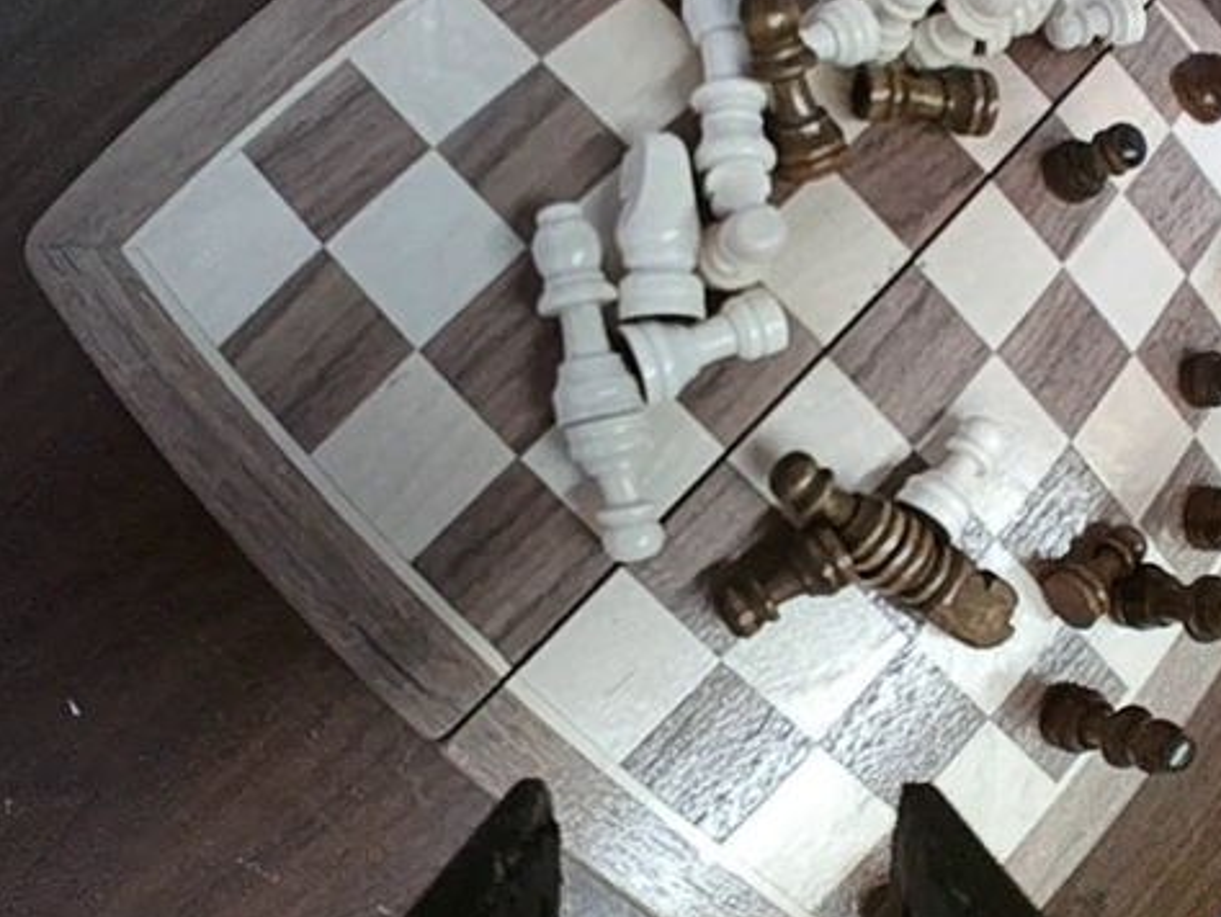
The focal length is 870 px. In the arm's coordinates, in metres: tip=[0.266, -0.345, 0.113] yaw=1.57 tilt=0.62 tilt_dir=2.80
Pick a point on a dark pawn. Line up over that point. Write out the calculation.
Dark pawn: at (1214, 377)
Spot straight below the gripper: (641, 692)
Gap right in the picture ≈ 0.143 m
Gap up in the picture ≈ 0.067 m
Picture right, in the arm's axes = (cos(yaw), sin(yaw)) = (cos(1.57), sin(1.57)) = (0.001, 1.000)
Picture up, in the arm's axes = (-sin(yaw), cos(yaw)) = (-1.000, 0.001)
Move = gap right × picture right + gap up × picture up = 0.143 × (0.001, 1.000) + 0.067 × (-1.000, 0.001) = (-0.067, 0.143) m
Target = tip + move = (0.266, -0.345) + (-0.067, 0.143) = (0.199, -0.202) m
Distance to move = √((-0.067)² + 0.143²) = 0.158 m
Lined up before moving (within 0.02 m)? 0.158 ≥ 0.02, so no
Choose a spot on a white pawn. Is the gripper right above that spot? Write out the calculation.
White pawn: at (750, 330)
Spot straight below the gripper: (641, 692)
Gap right in the picture ≈ 0.019 m
Gap up in the picture ≈ 0.072 m
Picture right, in the arm's axes = (cos(yaw), sin(yaw)) = (cos(1.57), sin(1.57)) = (0.001, 1.000)
Picture up, in the arm's axes = (-sin(yaw), cos(yaw)) = (-1.000, 0.001)
Move = gap right × picture right + gap up × picture up = 0.019 × (0.001, 1.000) + 0.072 × (-1.000, 0.001) = (-0.072, 0.019) m
Target = tip + move = (0.266, -0.345) + (-0.072, 0.019) = (0.194, -0.326) m
Distance to move = √((-0.072)² + 0.019²) = 0.074 m
Lined up (within 0.02 m)? 0.074 ≥ 0.02, so no
